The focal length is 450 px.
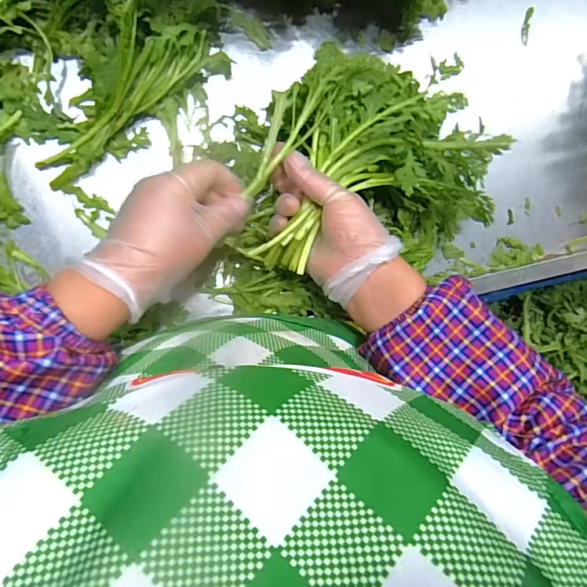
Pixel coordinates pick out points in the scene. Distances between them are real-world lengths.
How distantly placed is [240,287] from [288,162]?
132 mm

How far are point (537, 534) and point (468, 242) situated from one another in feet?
1.235

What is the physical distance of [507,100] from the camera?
0.487 metres

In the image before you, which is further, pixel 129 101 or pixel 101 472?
pixel 129 101

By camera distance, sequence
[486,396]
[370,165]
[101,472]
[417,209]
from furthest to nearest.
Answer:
1. [417,209]
2. [370,165]
3. [486,396]
4. [101,472]

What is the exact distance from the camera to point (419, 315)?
308 millimetres

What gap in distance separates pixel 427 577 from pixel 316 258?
0.254 metres

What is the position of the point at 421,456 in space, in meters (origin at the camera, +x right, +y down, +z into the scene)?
(0.046, 0.059, 0.162)

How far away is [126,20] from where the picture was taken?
0.374 meters

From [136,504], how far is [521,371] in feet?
0.862

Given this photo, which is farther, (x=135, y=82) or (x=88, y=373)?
(x=135, y=82)

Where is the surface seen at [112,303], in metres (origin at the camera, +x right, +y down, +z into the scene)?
(-0.114, 0.006, 0.284)

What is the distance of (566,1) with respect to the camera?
496 mm

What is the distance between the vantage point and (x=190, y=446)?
0.497 ft

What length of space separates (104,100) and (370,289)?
29.6 centimetres

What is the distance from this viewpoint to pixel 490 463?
173 millimetres

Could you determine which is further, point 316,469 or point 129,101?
point 129,101

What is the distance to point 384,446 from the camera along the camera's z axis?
160 mm

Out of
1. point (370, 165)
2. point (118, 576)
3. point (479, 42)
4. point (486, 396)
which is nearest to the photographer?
point (118, 576)

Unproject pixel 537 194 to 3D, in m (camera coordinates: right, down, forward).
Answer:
(0.273, -0.111, 0.495)

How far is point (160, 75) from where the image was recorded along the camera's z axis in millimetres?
412

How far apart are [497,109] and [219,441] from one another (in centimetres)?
48.5

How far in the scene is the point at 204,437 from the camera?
155 mm
